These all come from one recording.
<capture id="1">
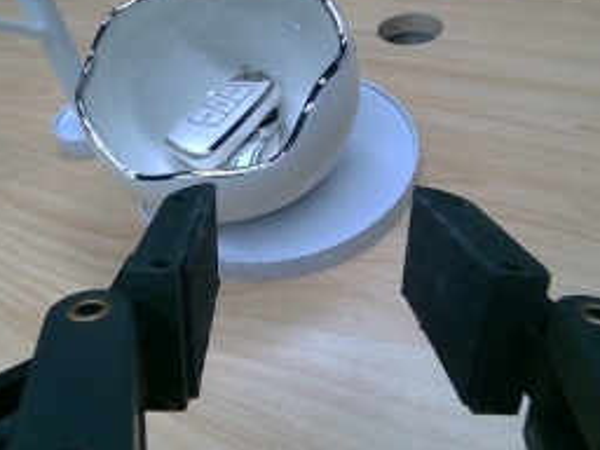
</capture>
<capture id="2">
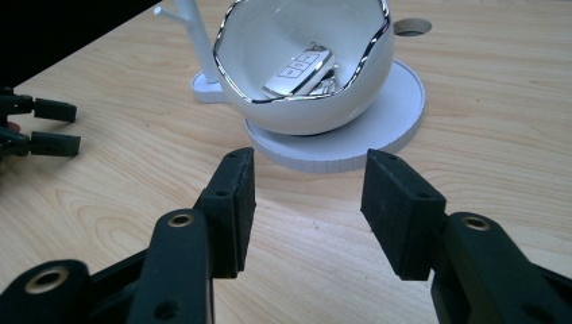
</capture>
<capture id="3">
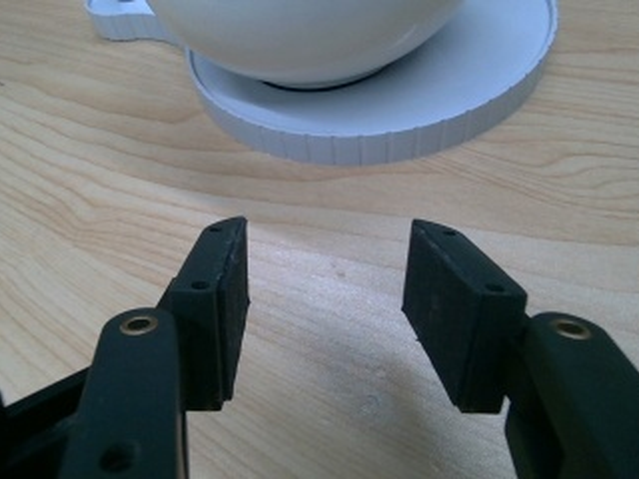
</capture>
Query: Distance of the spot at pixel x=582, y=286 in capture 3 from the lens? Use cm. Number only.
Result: 13.4
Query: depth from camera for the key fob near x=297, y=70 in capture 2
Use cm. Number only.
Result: 26.2
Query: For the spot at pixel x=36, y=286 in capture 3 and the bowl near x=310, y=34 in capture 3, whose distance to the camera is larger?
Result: spot at pixel x=36, y=286 in capture 3
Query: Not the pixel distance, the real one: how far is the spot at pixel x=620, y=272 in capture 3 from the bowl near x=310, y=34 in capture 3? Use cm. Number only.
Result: 11.8
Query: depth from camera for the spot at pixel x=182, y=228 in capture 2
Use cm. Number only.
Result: 6.8
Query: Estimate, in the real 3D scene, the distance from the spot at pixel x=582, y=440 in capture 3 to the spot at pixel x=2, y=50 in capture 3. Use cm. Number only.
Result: 34.1
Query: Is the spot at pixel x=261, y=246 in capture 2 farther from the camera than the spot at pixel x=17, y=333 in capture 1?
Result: no
